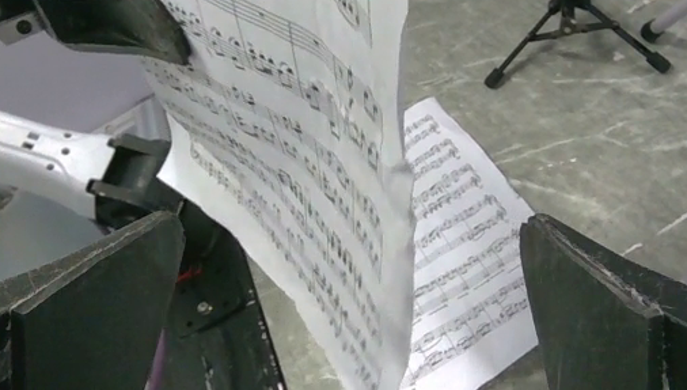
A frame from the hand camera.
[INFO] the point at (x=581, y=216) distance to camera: 19.8 inches.
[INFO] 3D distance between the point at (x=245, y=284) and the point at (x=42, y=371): 19.8 inches.
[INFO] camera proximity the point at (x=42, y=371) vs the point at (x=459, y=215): The point at (x=42, y=371).
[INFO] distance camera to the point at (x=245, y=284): 23.2 inches.
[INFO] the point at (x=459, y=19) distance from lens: 27.5 inches.
